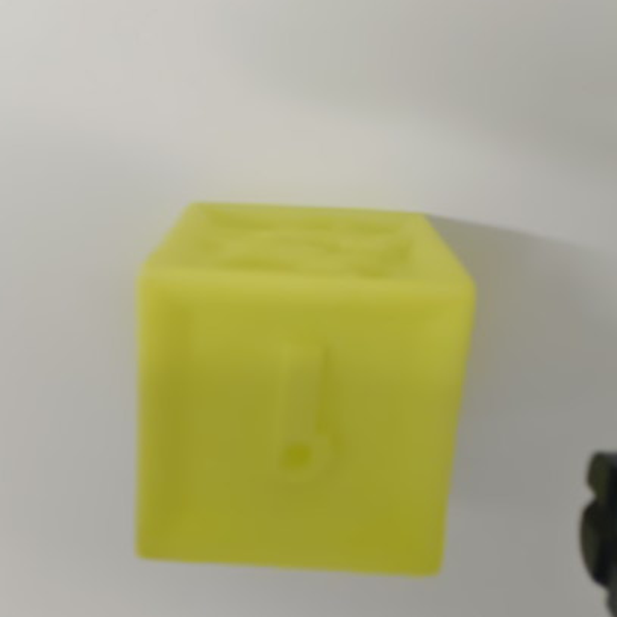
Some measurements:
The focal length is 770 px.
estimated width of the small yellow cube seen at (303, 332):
53 mm
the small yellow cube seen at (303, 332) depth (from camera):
125 mm
